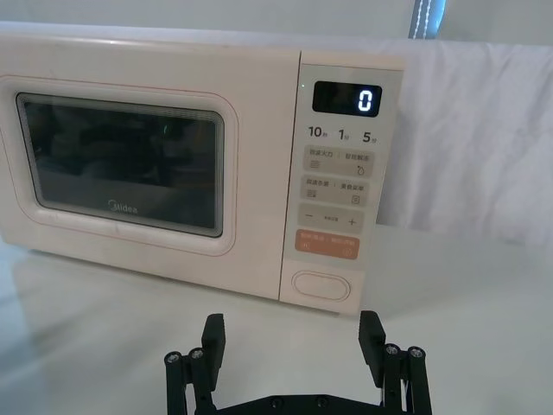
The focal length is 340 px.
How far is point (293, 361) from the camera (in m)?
0.302
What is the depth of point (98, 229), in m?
0.378
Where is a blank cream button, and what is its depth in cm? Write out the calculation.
Pixel: (321, 286)
Endpoints: (291, 280), (350, 290)
Apparent size = √((350 − 291)² + (290 − 280)²) = 60 px
True size ≈ 5.9 cm
Depth = focal length × true size ÷ apparent size = 340 × 5.9 ÷ 60 = 33.4 cm
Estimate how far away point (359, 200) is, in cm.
29.9
